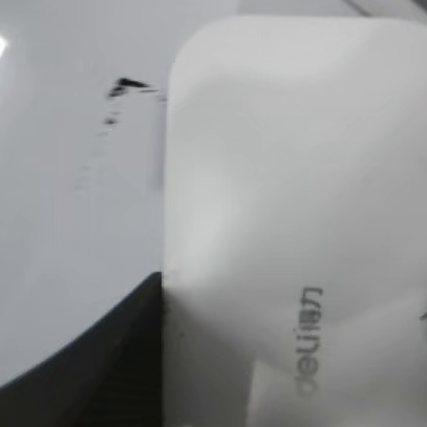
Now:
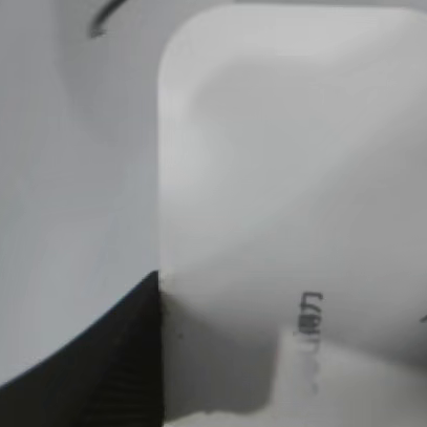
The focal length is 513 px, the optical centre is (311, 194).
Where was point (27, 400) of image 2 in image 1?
on the gripper
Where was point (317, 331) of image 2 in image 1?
moved
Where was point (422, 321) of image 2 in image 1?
moved
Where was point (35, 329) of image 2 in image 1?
out of view
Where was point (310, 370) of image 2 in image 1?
moved
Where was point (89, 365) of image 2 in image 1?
on the gripper
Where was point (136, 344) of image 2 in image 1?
on the gripper
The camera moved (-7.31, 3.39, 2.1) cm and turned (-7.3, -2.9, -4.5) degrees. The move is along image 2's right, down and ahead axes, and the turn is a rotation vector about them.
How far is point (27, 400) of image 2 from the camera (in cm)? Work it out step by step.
Match in image 1: it moves with the camera, so can't triangulate
Depth by eye ≈ 7.0 cm
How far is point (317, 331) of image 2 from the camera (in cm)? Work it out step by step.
Match in image 1: it moved, so can't triangulate
Depth by eye ≈ 10.3 cm
